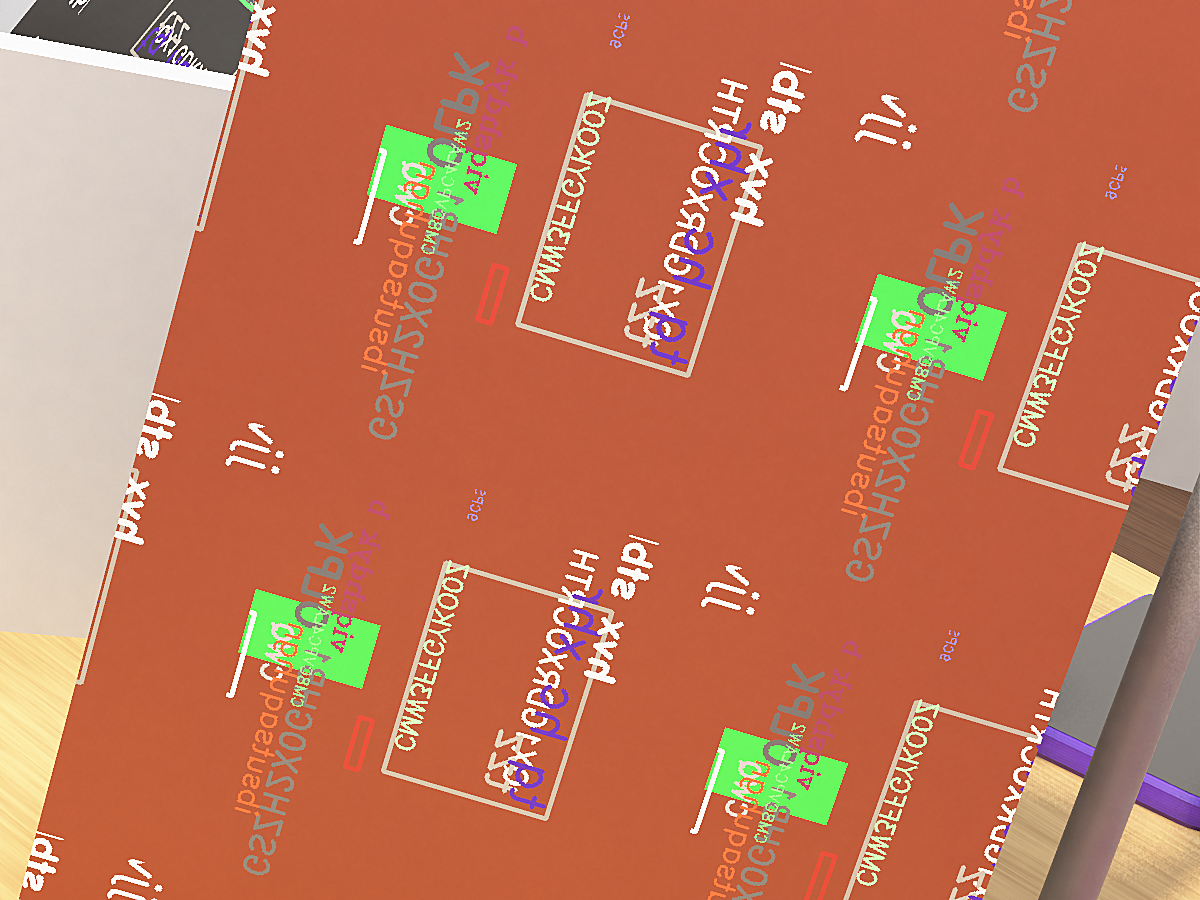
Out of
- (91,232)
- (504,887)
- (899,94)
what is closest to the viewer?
(899,94)

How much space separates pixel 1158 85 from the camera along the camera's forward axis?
0.447 m

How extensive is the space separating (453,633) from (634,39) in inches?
3.96

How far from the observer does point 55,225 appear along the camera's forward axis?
1.886 feet

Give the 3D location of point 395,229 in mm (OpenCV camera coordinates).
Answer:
(-32, -34, 458)

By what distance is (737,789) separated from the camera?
19.03 inches

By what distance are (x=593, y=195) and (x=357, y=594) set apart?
0.076 m

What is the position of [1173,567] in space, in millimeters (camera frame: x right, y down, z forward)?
(109, 22, 564)

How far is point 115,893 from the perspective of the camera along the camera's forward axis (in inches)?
19.43

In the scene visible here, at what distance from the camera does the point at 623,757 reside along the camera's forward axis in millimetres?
483

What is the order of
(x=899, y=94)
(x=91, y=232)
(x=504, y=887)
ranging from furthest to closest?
1. (x=91, y=232)
2. (x=504, y=887)
3. (x=899, y=94)

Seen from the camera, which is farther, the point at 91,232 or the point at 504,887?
the point at 91,232

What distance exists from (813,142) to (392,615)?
102 millimetres

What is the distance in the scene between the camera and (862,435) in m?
0.465

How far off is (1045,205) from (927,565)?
0.199 feet

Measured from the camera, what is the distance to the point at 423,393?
18.34 inches

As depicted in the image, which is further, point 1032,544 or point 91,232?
point 91,232

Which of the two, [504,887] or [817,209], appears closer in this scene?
[817,209]

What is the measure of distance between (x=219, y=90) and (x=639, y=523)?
0.158 metres

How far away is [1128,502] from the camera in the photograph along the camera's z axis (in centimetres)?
46.6

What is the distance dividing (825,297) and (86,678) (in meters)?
0.136

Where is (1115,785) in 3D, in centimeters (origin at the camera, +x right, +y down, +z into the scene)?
(10.0, 6.5, 57.5)

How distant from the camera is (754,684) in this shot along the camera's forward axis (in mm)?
478
